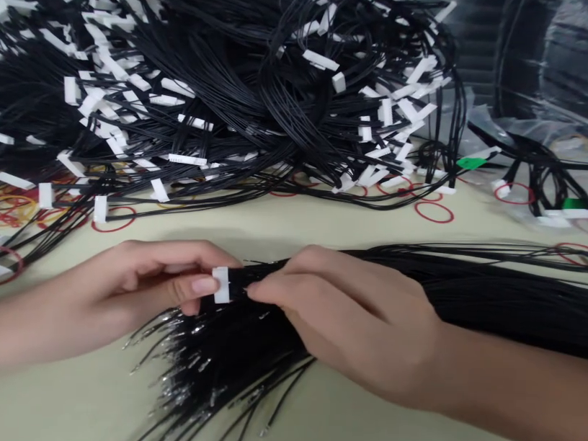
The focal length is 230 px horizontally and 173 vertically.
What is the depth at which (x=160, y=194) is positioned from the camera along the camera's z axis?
18.1cm

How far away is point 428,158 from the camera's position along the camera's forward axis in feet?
1.051

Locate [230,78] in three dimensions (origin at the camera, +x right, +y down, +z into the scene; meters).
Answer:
(-0.057, -0.171, 0.191)

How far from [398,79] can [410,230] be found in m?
0.194

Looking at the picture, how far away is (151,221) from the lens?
183 millimetres

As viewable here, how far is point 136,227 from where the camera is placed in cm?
17.6

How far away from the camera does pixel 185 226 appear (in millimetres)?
185

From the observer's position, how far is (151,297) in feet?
0.350

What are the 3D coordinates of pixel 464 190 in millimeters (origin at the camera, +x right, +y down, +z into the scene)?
(189, -47, 293)

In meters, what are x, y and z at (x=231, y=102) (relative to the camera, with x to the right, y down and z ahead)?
(-0.058, -0.143, 0.194)

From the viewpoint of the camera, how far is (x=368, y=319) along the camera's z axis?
86mm

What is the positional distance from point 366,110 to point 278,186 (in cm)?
13.6

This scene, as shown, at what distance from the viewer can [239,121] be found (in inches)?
7.88

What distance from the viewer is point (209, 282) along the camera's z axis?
0.120 metres
